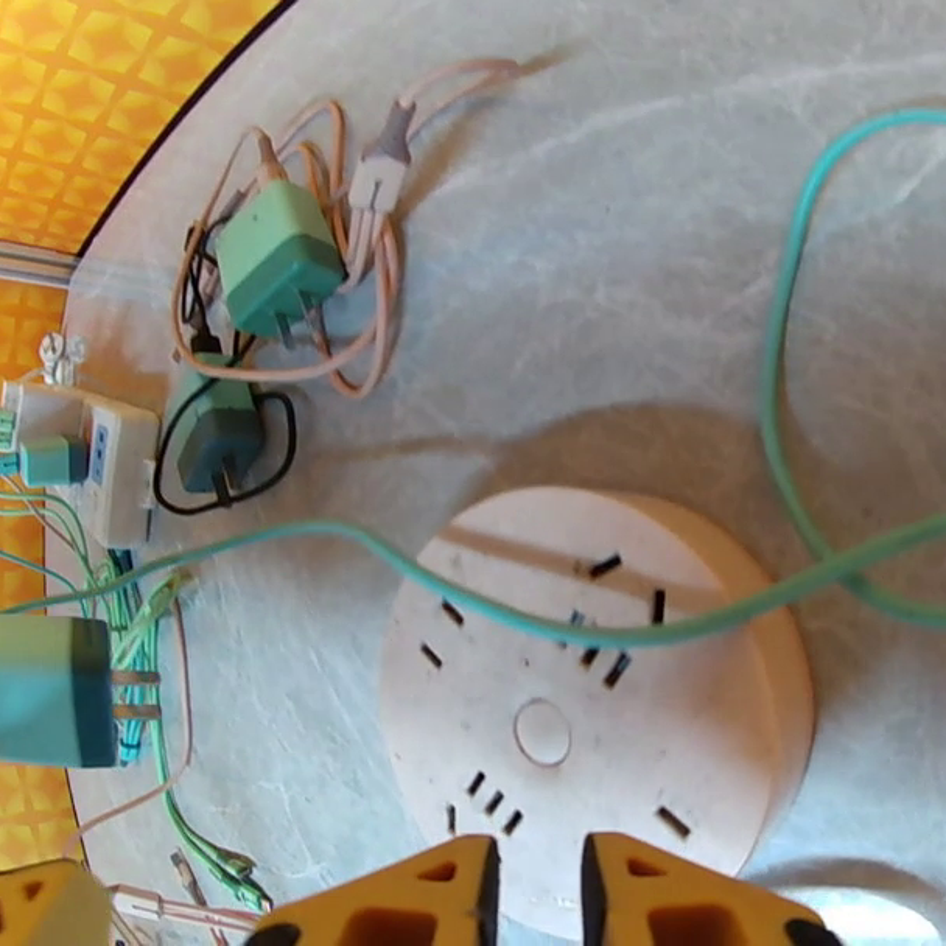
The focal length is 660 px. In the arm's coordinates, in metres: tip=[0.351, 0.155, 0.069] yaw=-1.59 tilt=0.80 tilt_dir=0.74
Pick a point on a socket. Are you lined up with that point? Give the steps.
Socket: at (536, 744)
Spot straight below the gripper: (643, 779)
Offset right in the picture ≈ -0.025 m
Offset up in the picture ≈ 0.004 m
Picture right, in the arm's axes = (cos(yaw), sin(yaw)) = (cos(-1.59), sin(-1.59)) = (-0.019, -1.000)
Picture up, in the arm's axes = (-sin(yaw), cos(yaw)) = (1.000, -0.019)
Move = offset right × picture right + offset up × picture up = -0.025 × (-0.019, -1.000) + 0.004 × (1.000, -0.019) = (0.004, 0.025) m
New position = tip + move = (0.351, 0.155) + (0.004, 0.025) = (0.355, 0.180) m
Distance to move = √(0.004² + 0.025²) = 0.025 m
Lined up (within 0.02 m)? 0.025 ≥ 0.02, so no
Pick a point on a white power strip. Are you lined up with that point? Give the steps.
White power strip: at (112, 500)
Spot straight below the gripper: (643, 779)
Offset right in the picture ≈ -0.317 m
Offset up in the picture ≈ 0.073 m
Picture right, in the arm's axes = (cos(yaw), sin(yaw)) = (cos(-1.59), sin(-1.59)) = (-0.019, -1.000)
Picture up, in the arm's axes = (-sin(yaw), cos(yaw)) = (1.000, -0.019)
Move = offset right × picture right + offset up × picture up = -0.317 × (-0.019, -1.000) + 0.073 × (1.000, -0.019) = (0.079, 0.316) m
New position = tip + move = (0.351, 0.155) + (0.079, 0.316) = (0.430, 0.471) m
Distance to move = √(0.079² + 0.316²) = 0.326 m
Lined up (within 0.02 m)? 0.326 ≥ 0.02, so no
